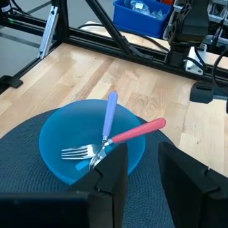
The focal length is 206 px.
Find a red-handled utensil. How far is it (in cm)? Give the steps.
Location: (137, 131)
Endpoints: (111, 142), (165, 121)
Apparent size = sqrt((165 - 111)^2 + (142 - 121)^2) = 58 px
Actual size ≈ 10.0 cm
Depth = focal length * actual size / apparent size = 206 * 10.0 / 58 = 35.5 cm
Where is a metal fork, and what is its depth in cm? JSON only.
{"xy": [82, 152], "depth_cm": 37.5}
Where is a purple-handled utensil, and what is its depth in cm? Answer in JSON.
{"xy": [108, 117], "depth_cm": 37.5}
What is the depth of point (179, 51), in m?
0.556
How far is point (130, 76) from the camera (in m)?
0.570
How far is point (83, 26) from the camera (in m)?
0.718
